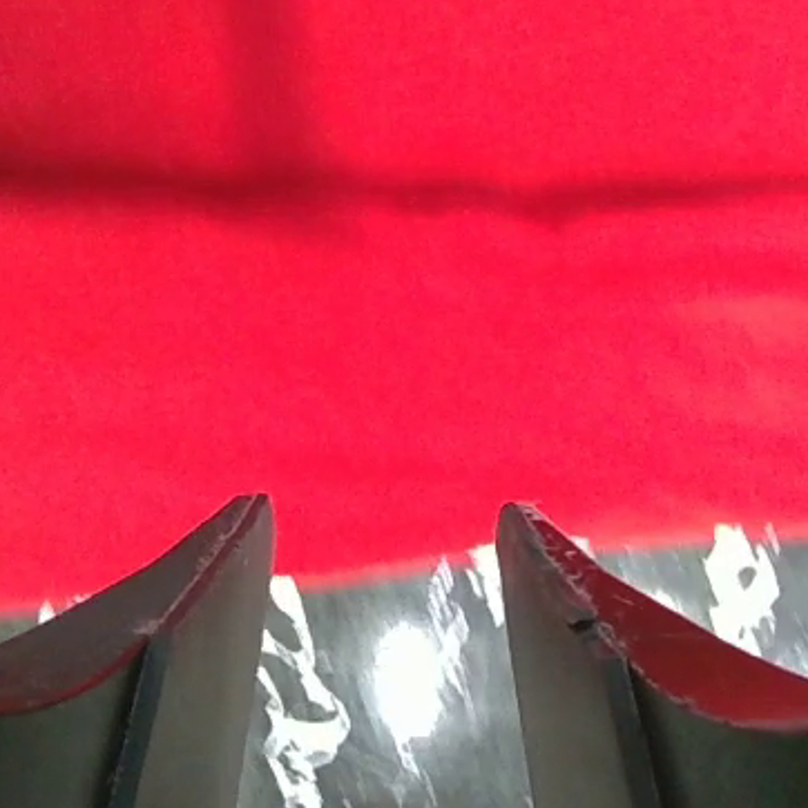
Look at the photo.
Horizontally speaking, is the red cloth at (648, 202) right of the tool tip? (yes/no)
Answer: Yes
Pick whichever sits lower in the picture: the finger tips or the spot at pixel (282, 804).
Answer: The spot at pixel (282, 804)
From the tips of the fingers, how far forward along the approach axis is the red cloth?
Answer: ~0.101 m
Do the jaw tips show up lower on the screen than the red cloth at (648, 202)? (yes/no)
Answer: Yes
